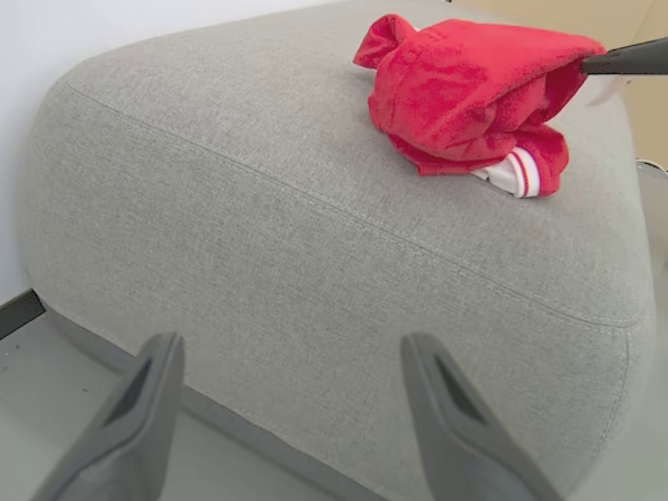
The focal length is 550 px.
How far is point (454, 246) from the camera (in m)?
0.376
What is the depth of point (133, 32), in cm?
57.4
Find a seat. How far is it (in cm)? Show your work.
Location: (315, 221)
Edges: (83, 60), (641, 394)
Apparent span = √((641 − 83)² + (394 − 60)²) = 650 px
Actual span ≈ 50.3 cm
Depth = focal length × actual span / apparent span = 550 × 50.3 / 650 = 42.6 cm
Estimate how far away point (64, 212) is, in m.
0.453
